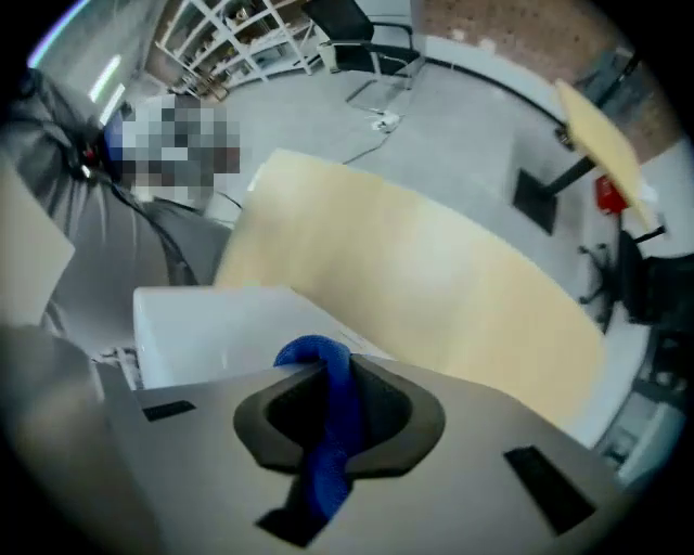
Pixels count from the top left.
> From the camera's point of view, is the spot at pixel (285, 126) or the spot at pixel (442, 163) farther away?
[A] the spot at pixel (285, 126) [B] the spot at pixel (442, 163)
[A]
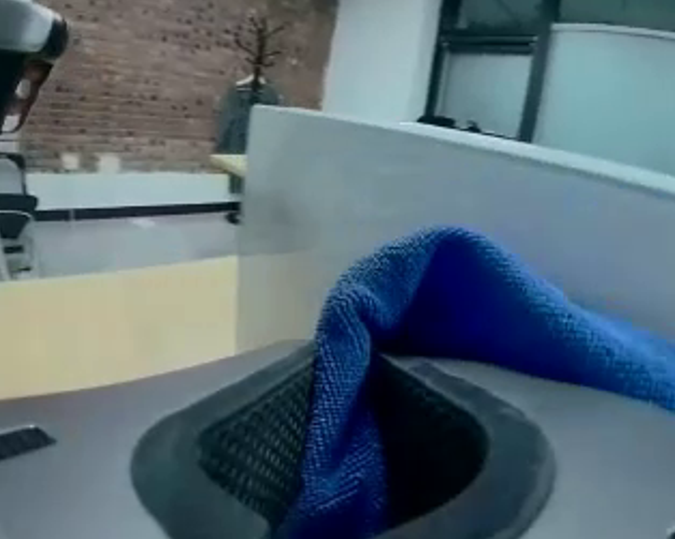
> From the camera's point of view, is the spot at pixel (78, 134) or the spot at pixel (110, 177) farther away?
[A] the spot at pixel (110, 177) [B] the spot at pixel (78, 134)
[A]
